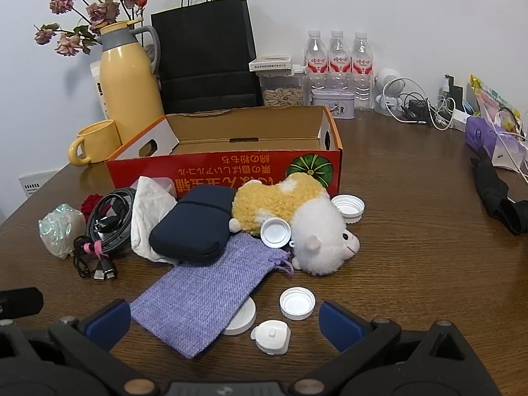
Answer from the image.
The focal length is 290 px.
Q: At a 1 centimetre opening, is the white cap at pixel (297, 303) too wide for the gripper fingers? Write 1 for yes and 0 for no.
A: 1
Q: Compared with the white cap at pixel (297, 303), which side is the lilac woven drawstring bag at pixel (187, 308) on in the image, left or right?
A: left
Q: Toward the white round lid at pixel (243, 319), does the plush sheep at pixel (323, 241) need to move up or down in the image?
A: down
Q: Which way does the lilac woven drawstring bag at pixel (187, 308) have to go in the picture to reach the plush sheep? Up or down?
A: up
